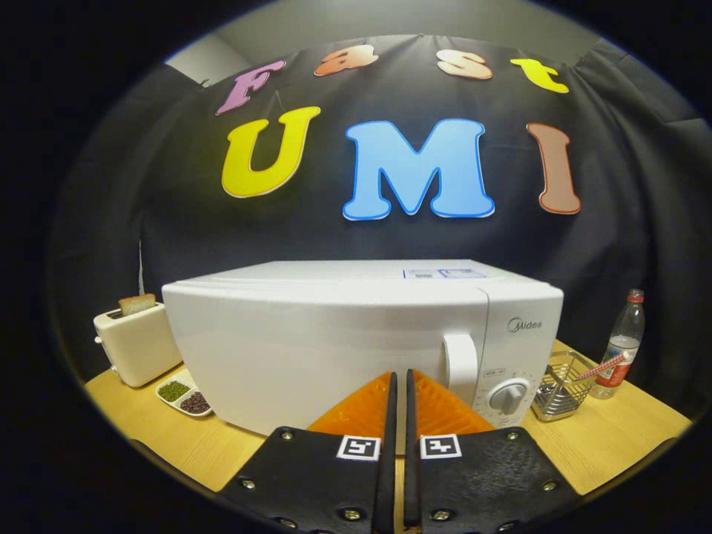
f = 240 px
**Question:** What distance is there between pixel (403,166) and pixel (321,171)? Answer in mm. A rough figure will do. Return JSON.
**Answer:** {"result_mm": 192}

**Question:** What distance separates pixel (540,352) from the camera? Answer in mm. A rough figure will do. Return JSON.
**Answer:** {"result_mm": 144}

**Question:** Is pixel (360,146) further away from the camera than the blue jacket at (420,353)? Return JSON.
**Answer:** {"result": null}

